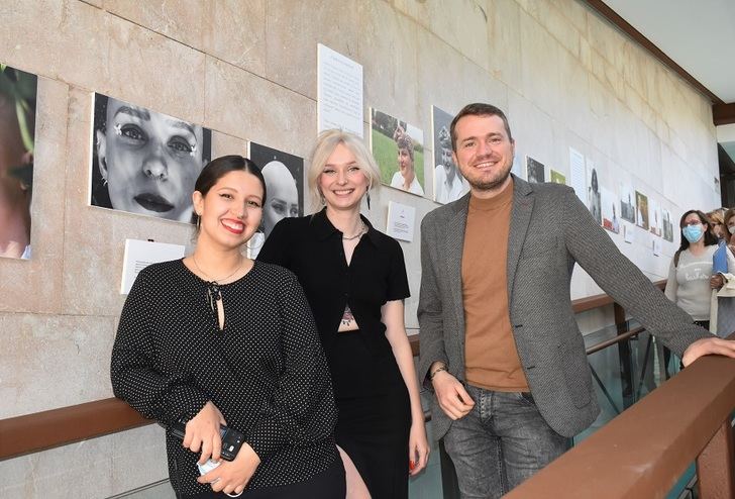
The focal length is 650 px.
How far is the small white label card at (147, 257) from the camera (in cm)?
222.5
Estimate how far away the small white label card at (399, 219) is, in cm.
377.5
